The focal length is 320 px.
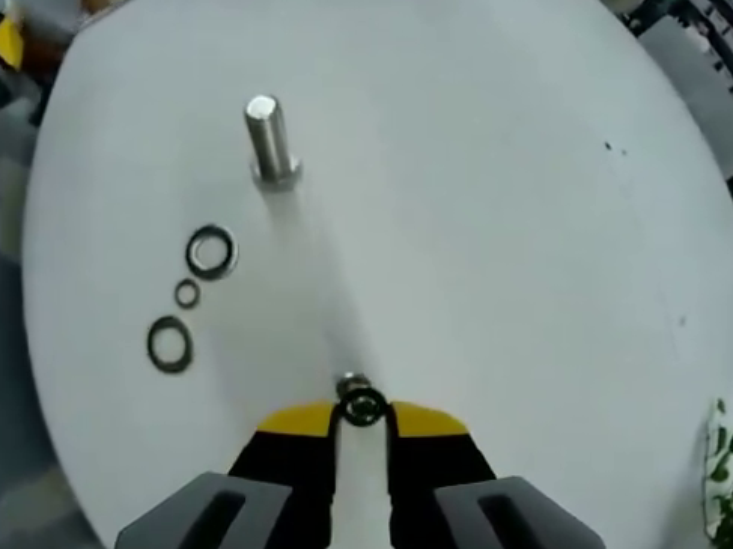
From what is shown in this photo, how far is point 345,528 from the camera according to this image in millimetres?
152

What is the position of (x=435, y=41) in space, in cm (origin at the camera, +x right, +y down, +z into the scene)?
(7.0, -22.6, 24.7)

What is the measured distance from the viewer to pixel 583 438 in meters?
0.182

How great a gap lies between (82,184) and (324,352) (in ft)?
0.771

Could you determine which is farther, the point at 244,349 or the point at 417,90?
the point at 417,90

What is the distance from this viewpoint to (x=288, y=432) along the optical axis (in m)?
0.082

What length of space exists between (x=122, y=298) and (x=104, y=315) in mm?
20

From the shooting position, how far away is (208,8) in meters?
0.231

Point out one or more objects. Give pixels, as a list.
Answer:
- small washer (360, 406)

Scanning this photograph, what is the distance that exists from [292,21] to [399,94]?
14.1cm

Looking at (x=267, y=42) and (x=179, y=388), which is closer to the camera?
(x=179, y=388)

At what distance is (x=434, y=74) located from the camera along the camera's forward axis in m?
0.233

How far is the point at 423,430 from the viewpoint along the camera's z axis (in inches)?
3.38

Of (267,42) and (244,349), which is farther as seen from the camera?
(267,42)

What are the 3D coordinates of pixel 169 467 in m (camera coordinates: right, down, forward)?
(-0.121, 0.123, 0.145)

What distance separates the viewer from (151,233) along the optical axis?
0.574 feet

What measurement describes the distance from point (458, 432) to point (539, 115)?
0.285m

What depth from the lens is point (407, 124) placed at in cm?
21.6
